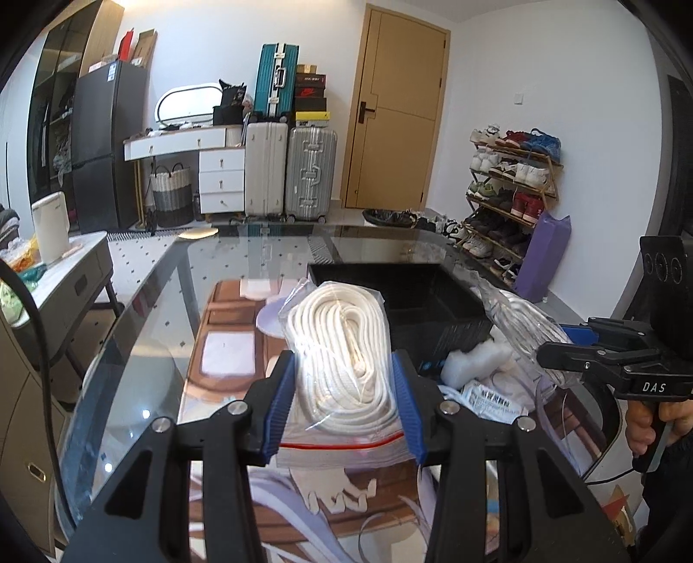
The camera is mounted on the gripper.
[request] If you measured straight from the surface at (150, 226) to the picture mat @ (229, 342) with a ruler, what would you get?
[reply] My estimate is 209.2 centimetres.
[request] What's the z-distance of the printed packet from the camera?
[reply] I'd estimate 22.6 centimetres.
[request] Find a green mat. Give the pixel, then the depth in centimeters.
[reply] No green mat in view, so I can't say.
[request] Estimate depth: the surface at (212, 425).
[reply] The camera is 6.4 centimetres from the surface at (212, 425).
